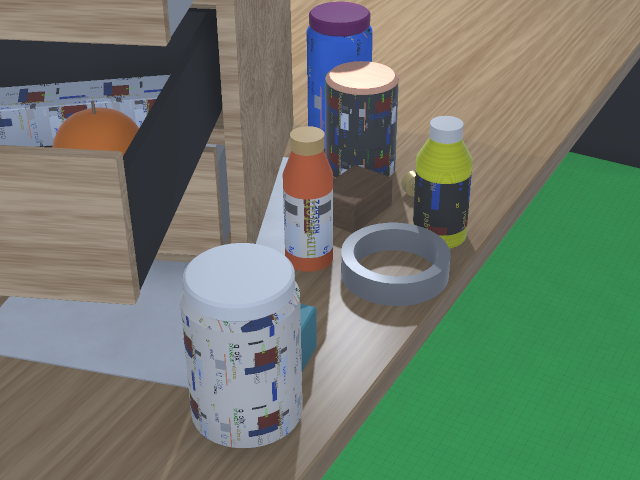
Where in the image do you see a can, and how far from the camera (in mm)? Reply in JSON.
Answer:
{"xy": [361, 117], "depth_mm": 1028}

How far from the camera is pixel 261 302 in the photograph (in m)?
0.689

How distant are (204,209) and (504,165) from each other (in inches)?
14.35

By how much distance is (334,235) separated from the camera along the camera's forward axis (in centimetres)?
99.9

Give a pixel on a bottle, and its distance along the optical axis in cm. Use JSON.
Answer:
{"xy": [308, 201], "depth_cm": 90.5}

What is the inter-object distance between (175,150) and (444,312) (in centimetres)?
30.9

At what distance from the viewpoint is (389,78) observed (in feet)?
3.391

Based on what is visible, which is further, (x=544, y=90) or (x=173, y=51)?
(x=544, y=90)

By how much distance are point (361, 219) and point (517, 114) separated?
0.312m

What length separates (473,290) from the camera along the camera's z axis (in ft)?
6.545

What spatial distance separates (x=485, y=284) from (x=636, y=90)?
636 millimetres

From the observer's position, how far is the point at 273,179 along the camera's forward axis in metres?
1.070

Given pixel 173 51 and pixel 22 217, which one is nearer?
pixel 22 217

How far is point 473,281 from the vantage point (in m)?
2.020

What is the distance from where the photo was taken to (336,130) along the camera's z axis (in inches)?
41.25

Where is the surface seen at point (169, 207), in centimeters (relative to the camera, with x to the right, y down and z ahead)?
(-10.9, -2.4, 74.9)

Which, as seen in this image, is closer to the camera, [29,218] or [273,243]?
[29,218]

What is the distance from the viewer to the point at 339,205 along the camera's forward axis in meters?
0.994

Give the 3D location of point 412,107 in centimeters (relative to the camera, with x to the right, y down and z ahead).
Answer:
(11.0, -15.8, 123.0)
